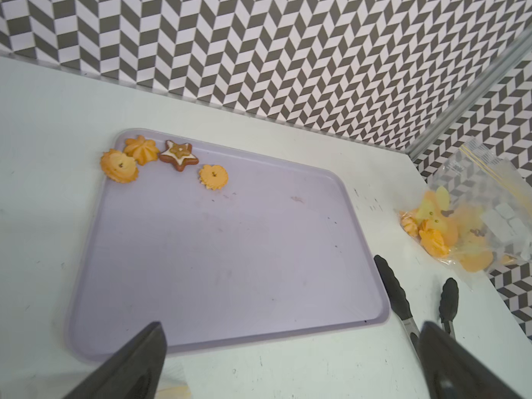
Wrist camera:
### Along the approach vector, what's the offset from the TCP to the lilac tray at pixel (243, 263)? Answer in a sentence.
Looking down the gripper's axis, the fingertips are behind the lilac tray at pixel (243, 263) by 7.5 inches.

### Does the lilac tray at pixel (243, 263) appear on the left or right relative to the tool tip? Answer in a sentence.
With the gripper as reference, the lilac tray at pixel (243, 263) sits to the left.

